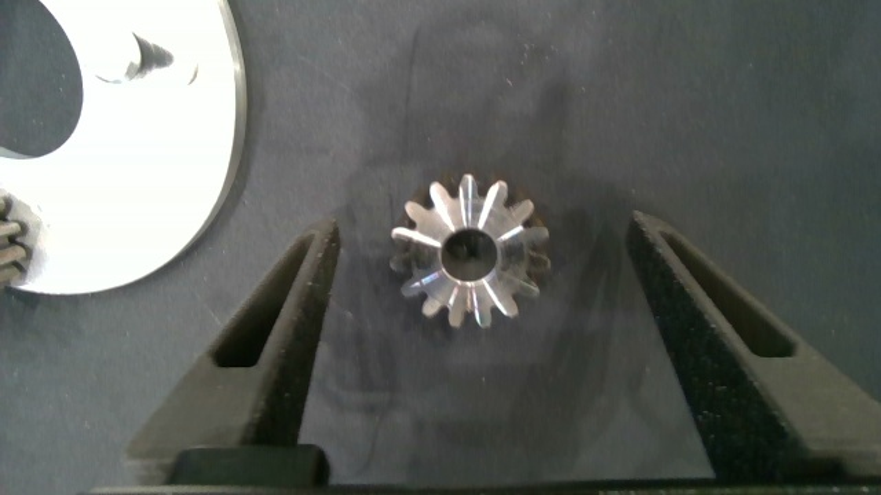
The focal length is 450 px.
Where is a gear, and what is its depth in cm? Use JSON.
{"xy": [472, 259], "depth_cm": 11.4}
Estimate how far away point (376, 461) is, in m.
0.174
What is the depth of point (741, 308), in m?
0.088
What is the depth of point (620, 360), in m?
0.155
